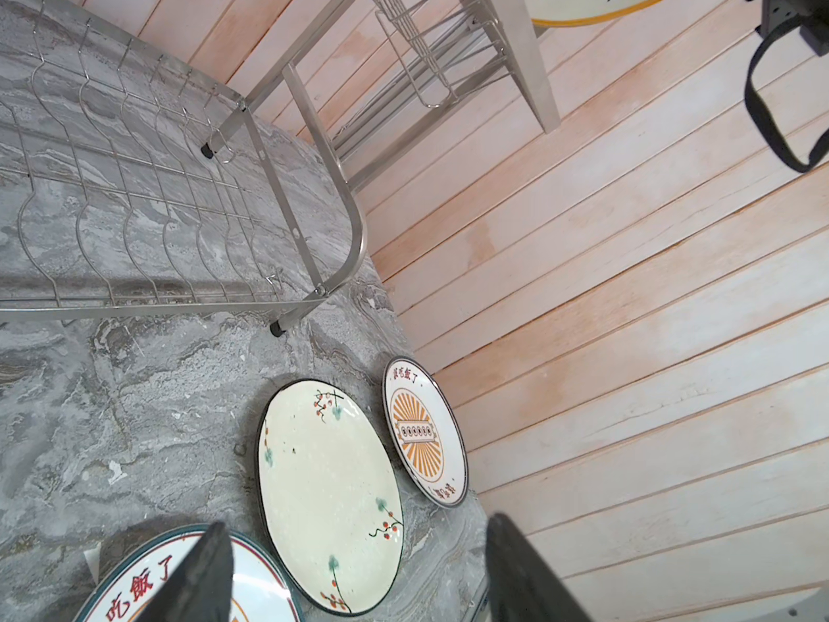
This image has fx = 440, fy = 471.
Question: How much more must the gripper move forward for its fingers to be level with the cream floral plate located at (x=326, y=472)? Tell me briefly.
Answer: 250 millimetres along the approach axis.

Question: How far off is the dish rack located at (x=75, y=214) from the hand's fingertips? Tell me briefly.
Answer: Looks like 356 millimetres.

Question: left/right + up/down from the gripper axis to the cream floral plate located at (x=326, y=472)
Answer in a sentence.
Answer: It's 34 millimetres to the left and 263 millimetres down in the gripper's frame.

